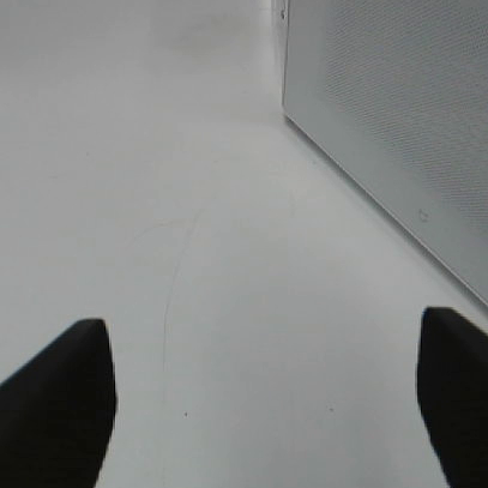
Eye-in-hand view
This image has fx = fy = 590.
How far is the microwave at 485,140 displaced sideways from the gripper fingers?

right 0.133 m

